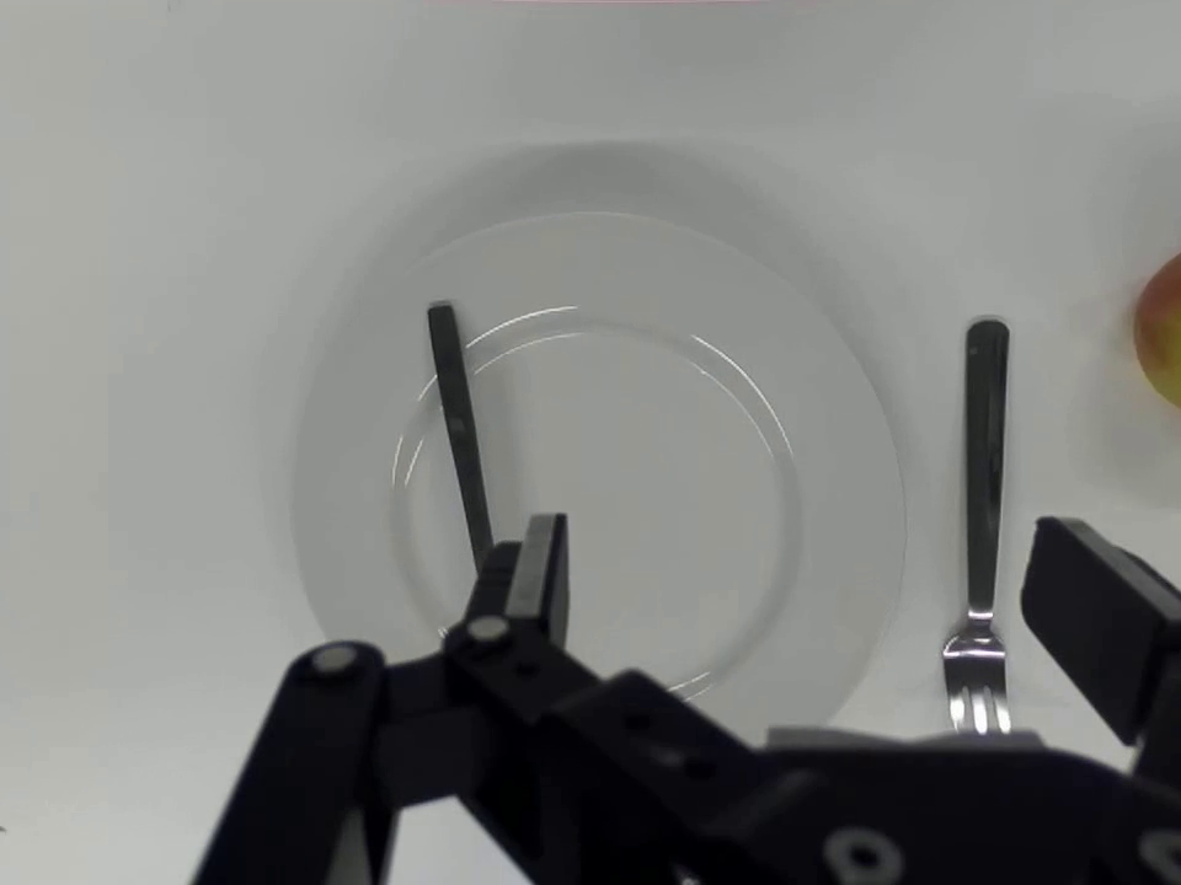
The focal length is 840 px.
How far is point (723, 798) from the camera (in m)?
0.079
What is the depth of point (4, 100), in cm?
37.3
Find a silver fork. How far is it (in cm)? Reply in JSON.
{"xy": [976, 653], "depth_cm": 35.4}
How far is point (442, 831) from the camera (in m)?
0.407
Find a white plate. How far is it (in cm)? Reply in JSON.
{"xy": [680, 419], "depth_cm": 34.9}
